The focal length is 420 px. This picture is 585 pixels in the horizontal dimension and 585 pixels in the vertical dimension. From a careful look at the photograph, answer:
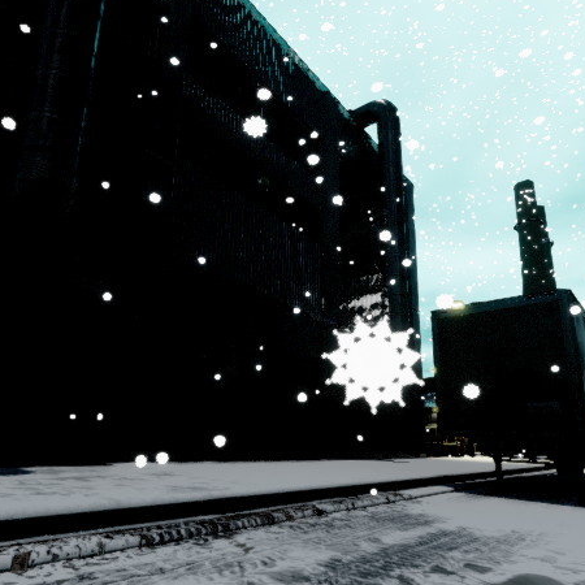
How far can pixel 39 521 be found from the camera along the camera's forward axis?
2.86m

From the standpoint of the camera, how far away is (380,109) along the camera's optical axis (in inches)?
799

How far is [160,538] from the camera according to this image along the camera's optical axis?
3.22m

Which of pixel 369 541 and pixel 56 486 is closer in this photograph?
pixel 369 541

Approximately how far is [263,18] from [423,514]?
1628 centimetres

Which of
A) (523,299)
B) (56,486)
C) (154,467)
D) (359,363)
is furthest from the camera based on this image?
(523,299)

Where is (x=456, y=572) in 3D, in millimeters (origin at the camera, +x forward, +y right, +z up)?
(3078, 1223, -2124)

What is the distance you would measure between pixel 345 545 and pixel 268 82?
15406mm

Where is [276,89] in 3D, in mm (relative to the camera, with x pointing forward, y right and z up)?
(15935, -724, 7198)

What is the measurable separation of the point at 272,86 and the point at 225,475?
1376 cm

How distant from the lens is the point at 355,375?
75 centimetres

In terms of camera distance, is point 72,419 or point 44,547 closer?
point 44,547

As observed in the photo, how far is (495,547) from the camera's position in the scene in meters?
4.03

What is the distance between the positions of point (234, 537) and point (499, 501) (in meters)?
6.15

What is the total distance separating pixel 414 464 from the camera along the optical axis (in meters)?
13.9

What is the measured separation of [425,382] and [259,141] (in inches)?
2236

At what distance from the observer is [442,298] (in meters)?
4.77

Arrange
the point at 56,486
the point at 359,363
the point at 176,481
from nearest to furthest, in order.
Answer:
the point at 359,363
the point at 56,486
the point at 176,481

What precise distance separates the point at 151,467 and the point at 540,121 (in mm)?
8497

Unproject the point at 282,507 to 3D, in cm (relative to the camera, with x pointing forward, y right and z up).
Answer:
(498, -14, -273)

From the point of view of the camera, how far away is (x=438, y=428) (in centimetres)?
944

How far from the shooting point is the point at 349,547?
355 cm

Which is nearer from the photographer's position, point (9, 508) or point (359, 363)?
point (359, 363)
